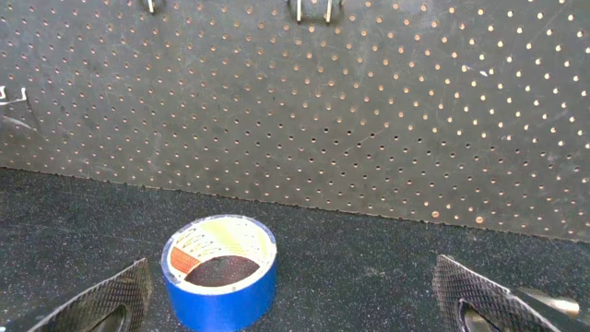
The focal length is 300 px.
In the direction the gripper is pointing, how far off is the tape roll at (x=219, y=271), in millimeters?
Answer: 133 millimetres
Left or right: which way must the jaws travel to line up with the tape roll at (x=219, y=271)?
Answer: left
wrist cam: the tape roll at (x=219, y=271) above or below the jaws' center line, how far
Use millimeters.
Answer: down by 149 millimetres
